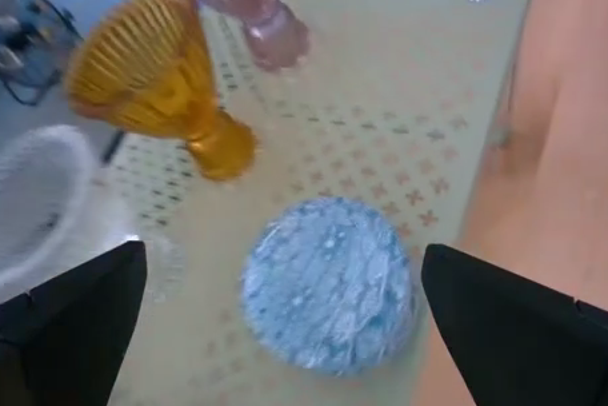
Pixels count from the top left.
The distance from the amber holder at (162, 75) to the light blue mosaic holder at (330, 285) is 11 centimetres.
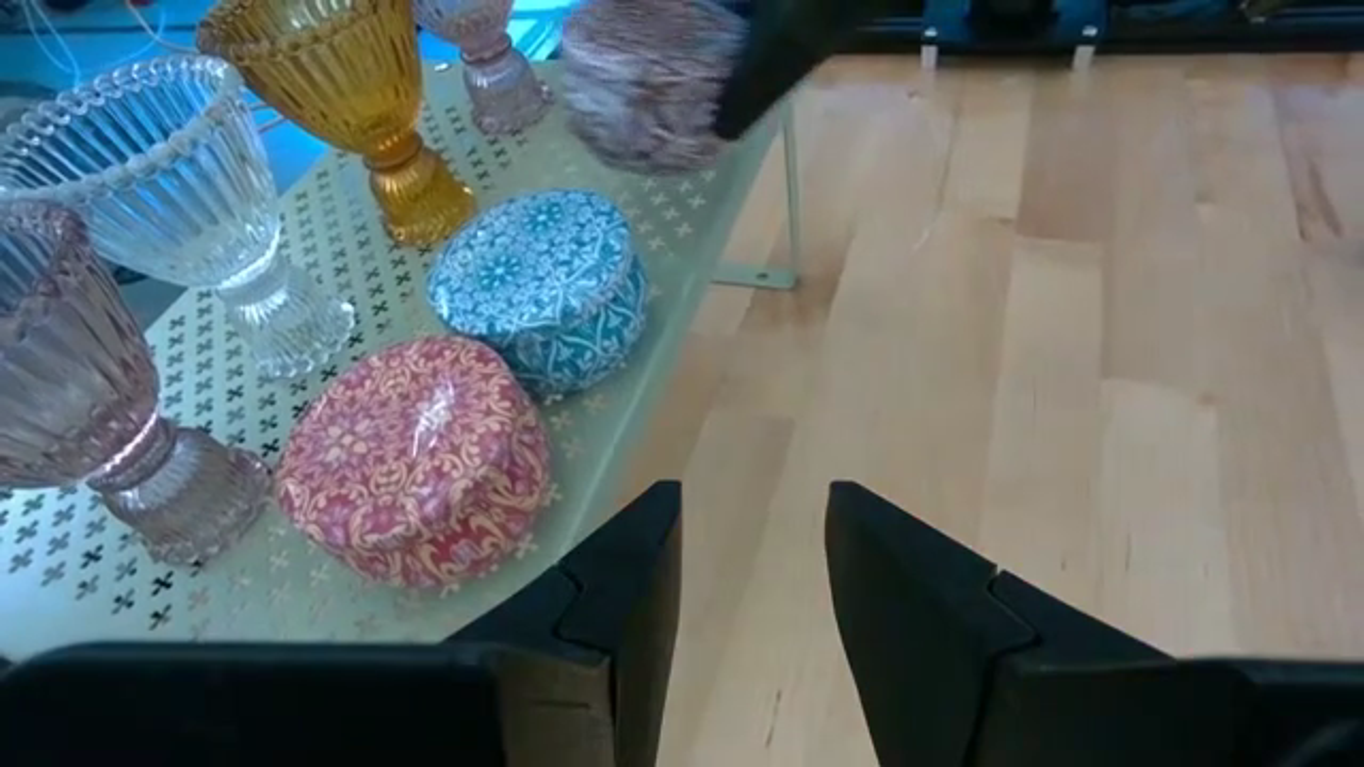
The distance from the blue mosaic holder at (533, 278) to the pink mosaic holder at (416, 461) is 6 centimetres.
